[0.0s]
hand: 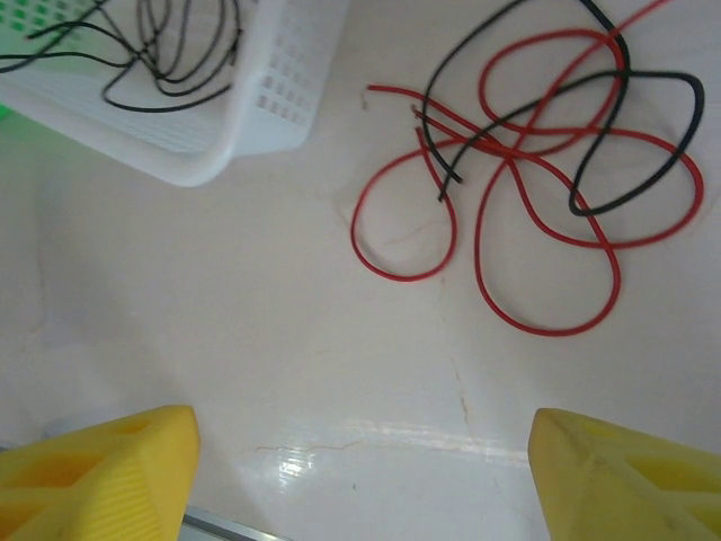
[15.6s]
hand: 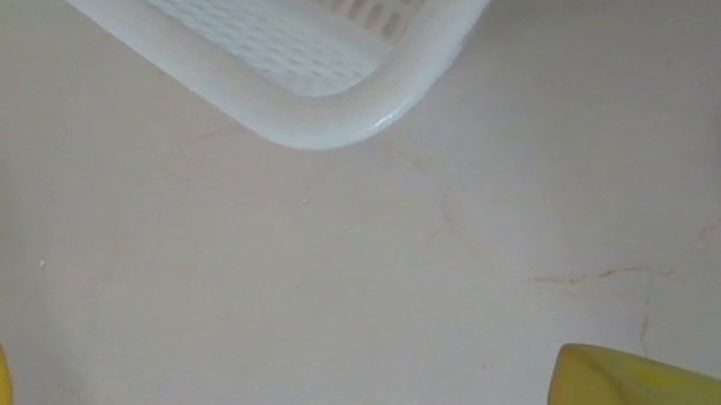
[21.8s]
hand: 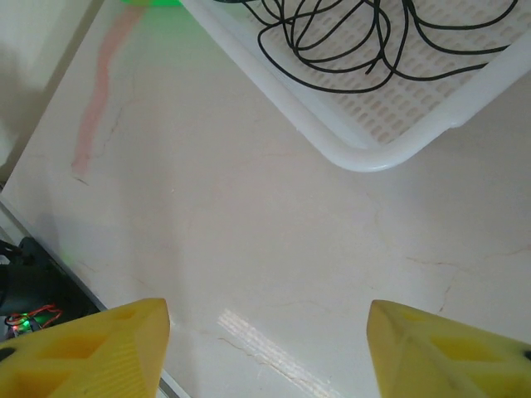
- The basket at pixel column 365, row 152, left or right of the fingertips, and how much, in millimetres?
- Around 57 mm to the right.
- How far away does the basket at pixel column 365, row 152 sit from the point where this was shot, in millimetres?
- I'd estimate 192 mm.
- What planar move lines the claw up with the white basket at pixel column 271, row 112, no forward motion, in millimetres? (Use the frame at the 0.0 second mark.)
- Roughly 49 mm to the left and 42 mm up.
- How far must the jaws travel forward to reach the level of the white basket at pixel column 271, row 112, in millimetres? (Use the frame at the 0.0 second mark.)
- The white basket at pixel column 271, row 112 is 176 mm ahead.
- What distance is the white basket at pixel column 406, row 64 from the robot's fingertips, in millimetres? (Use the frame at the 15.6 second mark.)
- My estimate: 88 mm.
